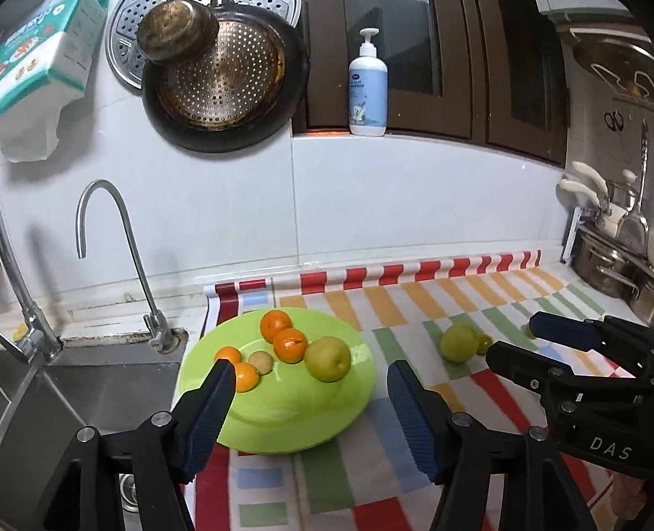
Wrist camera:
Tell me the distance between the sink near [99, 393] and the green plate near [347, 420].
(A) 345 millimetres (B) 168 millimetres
A
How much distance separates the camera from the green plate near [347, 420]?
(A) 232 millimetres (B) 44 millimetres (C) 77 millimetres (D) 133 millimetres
A
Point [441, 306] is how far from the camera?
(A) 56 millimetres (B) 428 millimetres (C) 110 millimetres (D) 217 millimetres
B
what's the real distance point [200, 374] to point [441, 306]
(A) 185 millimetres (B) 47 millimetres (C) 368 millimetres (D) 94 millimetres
C
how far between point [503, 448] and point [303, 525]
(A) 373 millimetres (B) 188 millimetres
B
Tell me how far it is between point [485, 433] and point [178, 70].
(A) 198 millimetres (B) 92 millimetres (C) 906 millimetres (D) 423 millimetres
D
